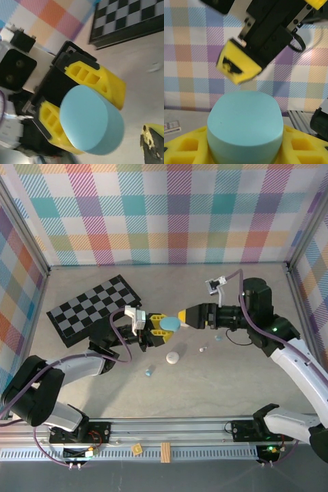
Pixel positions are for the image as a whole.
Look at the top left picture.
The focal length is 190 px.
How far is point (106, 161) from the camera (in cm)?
43.5
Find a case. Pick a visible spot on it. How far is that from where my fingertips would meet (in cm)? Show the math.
Where the fingertips would meet: at (57, 134), depth ≈ 9.3 cm
Case: at (93, 120), depth ≈ 13.1 cm
Ahead = object depth − fingertip depth = 13.1 − 9.3 = 3.8 cm
Right of the fingertips ≈ 2.5 cm
Down from the fingertips ≈ 0.5 cm
Straight-line distance = √(ahead² + right² + down²) = √(3.8² + 2.5² + 0.5²) = 4.6 cm
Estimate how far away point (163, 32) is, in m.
0.470
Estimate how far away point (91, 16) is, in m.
0.752
